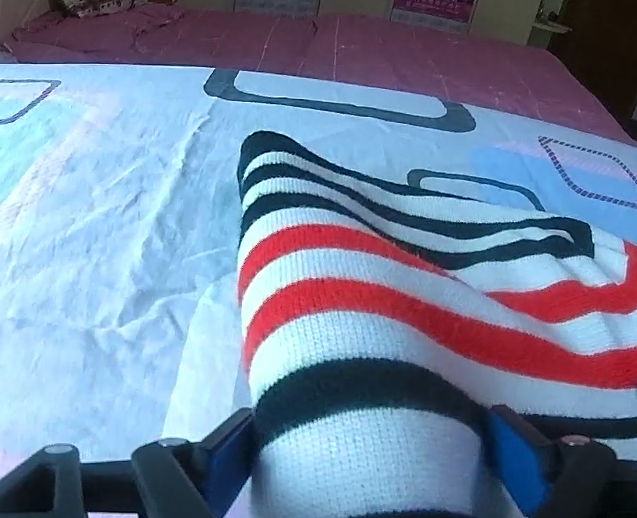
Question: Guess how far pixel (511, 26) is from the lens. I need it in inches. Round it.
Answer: It's 91 in away.

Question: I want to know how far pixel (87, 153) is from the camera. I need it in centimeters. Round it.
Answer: Pixel (87, 153) sits about 33 cm away.

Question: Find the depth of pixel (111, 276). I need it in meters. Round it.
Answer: Close to 0.24 m.

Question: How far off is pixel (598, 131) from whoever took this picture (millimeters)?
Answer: Roughly 1225 mm from the viewpoint.

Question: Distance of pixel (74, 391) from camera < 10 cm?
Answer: no

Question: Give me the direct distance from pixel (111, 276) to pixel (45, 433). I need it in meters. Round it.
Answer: Close to 0.09 m.

